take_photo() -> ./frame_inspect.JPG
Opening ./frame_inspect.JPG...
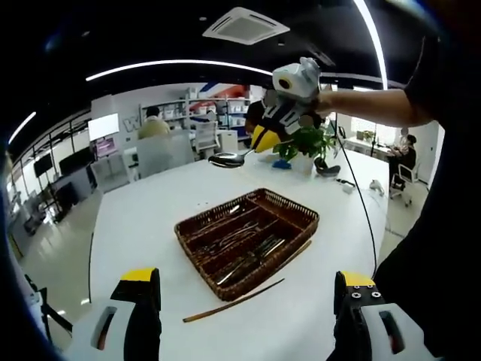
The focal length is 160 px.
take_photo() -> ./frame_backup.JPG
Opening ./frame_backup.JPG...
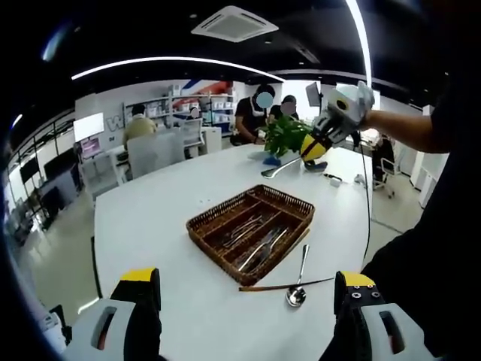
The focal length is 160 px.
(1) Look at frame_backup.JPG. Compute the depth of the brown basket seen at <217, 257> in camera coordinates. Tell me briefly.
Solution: 13.5 inches from the camera.
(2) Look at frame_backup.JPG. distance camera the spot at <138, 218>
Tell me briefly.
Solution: About 20.0 inches from the camera.
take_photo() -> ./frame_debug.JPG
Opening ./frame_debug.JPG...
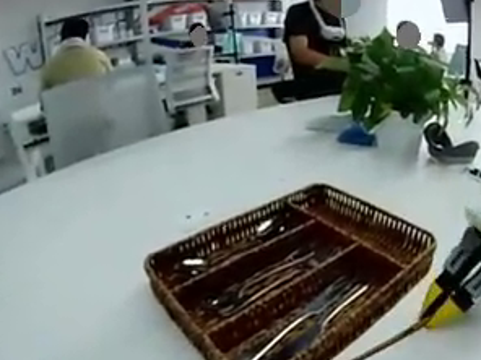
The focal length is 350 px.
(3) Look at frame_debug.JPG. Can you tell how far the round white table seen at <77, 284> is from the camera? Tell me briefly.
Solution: Roughly 18.8 inches from the viewpoint.
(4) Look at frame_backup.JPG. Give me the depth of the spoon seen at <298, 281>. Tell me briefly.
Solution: Roughly 12.9 inches.
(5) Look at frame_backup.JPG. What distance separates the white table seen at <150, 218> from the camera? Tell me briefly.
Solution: 20.0 inches.
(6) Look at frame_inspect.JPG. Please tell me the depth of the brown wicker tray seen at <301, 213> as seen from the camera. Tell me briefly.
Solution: It's about 19.1 inches away.
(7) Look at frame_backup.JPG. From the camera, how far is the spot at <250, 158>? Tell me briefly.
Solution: 43.8 inches or so.
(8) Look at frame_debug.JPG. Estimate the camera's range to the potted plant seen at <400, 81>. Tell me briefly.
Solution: I'd estimate 29.1 inches.
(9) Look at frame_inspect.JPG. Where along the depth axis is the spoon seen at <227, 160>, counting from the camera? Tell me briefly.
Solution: Its depth is about 9.6 inches.
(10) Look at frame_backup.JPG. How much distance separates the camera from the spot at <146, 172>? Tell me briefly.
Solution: I'd estimate 40.3 inches.
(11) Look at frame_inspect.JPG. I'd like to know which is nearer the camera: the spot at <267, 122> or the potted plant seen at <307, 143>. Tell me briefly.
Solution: The spot at <267, 122> is closer to the camera.
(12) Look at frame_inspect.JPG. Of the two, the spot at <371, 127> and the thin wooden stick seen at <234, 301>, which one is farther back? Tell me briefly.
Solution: That would be the spot at <371, 127>.
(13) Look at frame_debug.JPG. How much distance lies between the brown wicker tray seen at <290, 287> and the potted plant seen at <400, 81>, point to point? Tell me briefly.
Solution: Somewhere around 23.9 inches.
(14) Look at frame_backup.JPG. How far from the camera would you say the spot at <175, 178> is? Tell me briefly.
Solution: Looks like 32.7 inches.
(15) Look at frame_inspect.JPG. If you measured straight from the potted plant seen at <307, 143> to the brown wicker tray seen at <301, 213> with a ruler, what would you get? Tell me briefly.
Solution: The distance is about 16.8 inches.
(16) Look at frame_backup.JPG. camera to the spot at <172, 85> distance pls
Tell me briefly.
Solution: It's roughly 136.5 inches from the lens.
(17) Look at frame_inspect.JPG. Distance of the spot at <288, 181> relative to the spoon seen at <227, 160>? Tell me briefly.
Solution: It's about 22.6 inches.
